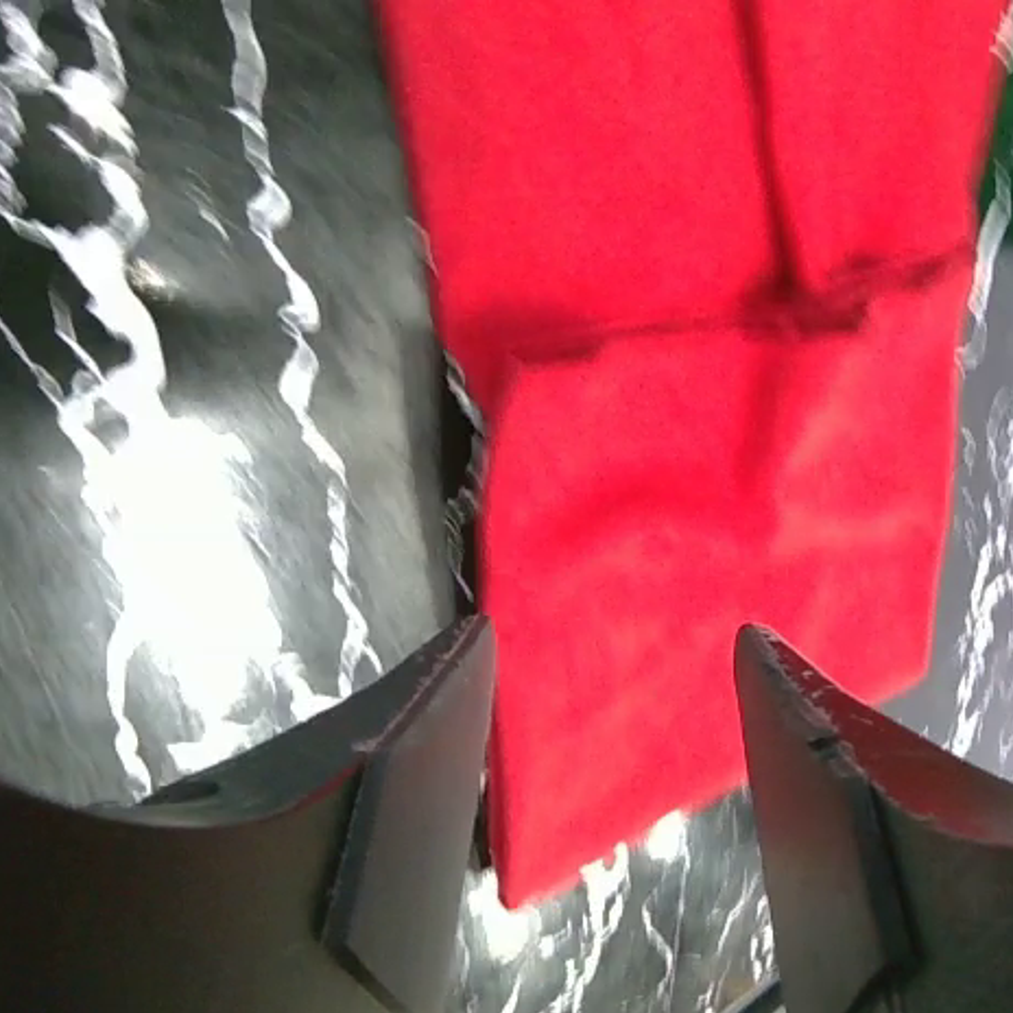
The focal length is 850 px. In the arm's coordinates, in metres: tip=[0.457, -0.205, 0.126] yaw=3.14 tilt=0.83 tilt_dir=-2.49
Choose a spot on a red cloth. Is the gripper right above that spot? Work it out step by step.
Red cloth: at (701, 267)
Where the gripper would land: (351, 481)
Gap right in the image ≈ 0.118 m
Gap up in the image ≈ 0.048 m
Image right, in the arm's axes = (cos(yaw), sin(yaw)) = (cos(3.14), sin(3.14)) = (-1.000, 0.002)
Image up, in the arm's axes = (-sin(yaw), cos(yaw)) = (-0.002, -1.000)
Move = gap right * image right + gap up * image up = 0.118 * (-1.000, 0.002) + 0.048 * (-0.002, -1.000) = (-0.118, -0.048) m
New position = tip + move = (0.457, -0.205) + (-0.118, -0.048) = (0.339, -0.253) m
Length of the move = sqrt((-0.118)^2 + (-0.048)^2) = 0.127 m
Lined up (within 0.02 m)? 0.127 >= 0.02, so no
